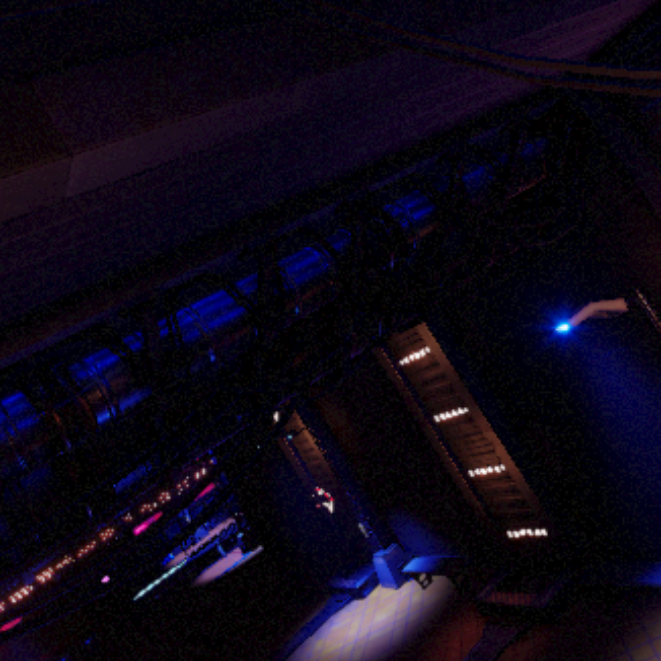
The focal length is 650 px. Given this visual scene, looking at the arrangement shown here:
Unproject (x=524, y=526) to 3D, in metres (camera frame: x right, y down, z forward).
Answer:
(4.73, 4.76, 16.78)

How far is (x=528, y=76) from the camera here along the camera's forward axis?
8.14 ft

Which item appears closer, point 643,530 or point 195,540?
point 643,530

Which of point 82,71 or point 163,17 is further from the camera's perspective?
point 163,17

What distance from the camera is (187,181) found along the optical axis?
4788 millimetres

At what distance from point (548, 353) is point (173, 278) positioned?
10.1 metres

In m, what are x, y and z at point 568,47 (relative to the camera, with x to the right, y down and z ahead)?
(3.03, -3.66, 8.28)

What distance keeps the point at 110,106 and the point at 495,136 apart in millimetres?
8579

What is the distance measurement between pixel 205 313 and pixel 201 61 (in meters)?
4.21

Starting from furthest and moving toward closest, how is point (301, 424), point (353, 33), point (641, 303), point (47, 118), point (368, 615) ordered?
point (301, 424) > point (368, 615) > point (641, 303) > point (47, 118) > point (353, 33)

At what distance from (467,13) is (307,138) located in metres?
1.63

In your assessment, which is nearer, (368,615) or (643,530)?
(643,530)

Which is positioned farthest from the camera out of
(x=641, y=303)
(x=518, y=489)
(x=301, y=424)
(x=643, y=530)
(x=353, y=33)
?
(x=301, y=424)

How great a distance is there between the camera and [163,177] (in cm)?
443

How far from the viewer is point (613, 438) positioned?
46.5 ft

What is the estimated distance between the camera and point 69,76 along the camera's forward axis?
3.41 m

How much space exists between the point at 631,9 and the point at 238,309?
6.34m

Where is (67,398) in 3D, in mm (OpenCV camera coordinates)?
(-2750, 684, 6666)

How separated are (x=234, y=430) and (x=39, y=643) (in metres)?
45.6

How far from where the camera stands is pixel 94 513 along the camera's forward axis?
786cm

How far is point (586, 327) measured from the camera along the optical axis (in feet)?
43.7

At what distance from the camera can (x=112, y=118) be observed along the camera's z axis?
3.46m

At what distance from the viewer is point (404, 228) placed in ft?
31.0
